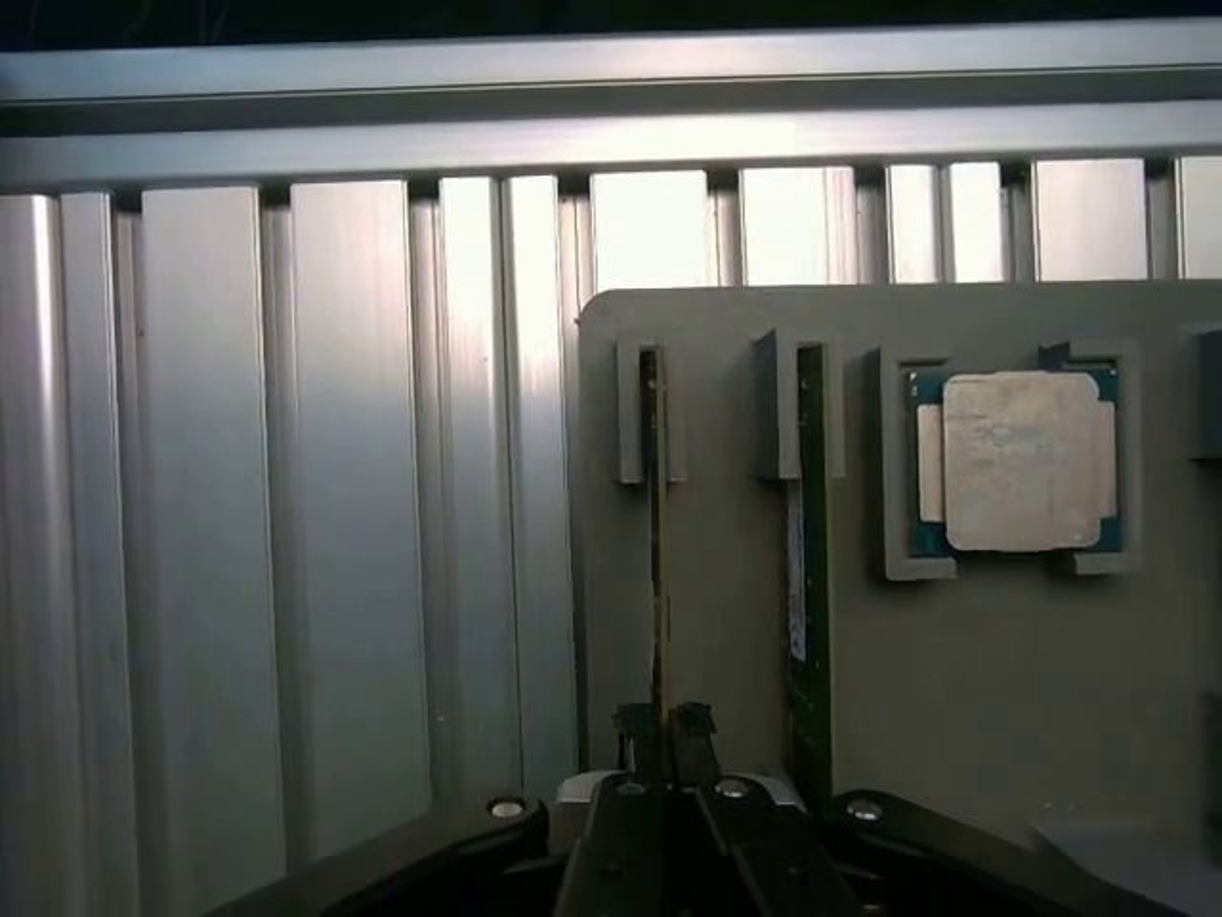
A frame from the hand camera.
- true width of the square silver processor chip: 0.044 m
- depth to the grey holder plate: 0.193 m
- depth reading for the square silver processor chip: 0.180 m
